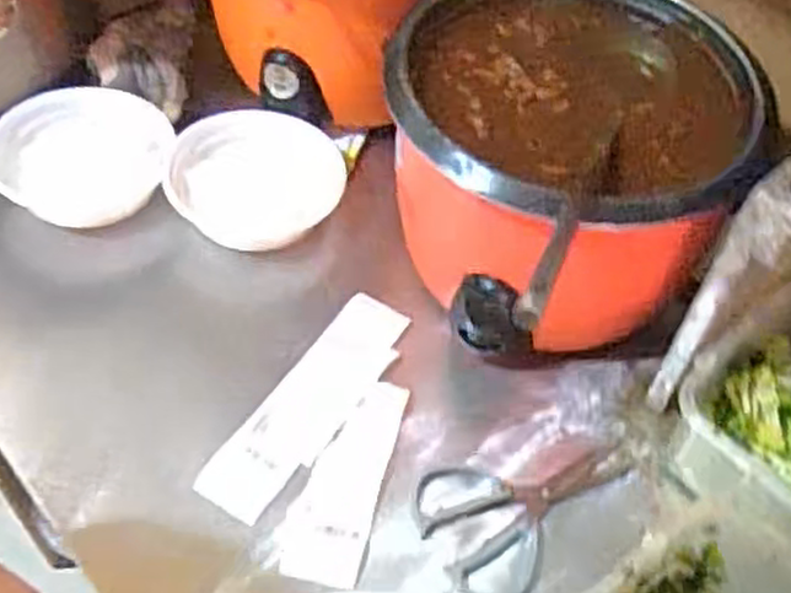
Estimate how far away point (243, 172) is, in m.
0.86
